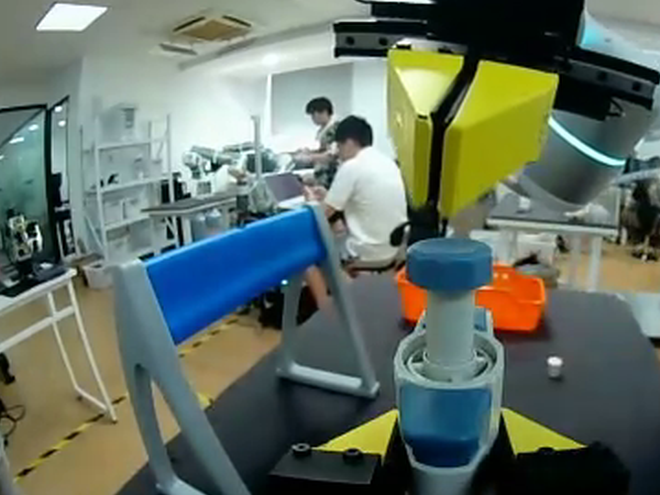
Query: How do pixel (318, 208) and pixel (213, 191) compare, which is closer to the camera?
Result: Pixel (318, 208)
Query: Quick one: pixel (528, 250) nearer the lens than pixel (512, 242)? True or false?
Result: False
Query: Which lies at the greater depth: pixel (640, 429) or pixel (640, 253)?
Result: Pixel (640, 253)
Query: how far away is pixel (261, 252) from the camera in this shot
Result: 0.40 m
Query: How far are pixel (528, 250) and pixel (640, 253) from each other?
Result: 1.90 m
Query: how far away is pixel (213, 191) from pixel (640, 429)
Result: 3.97 m
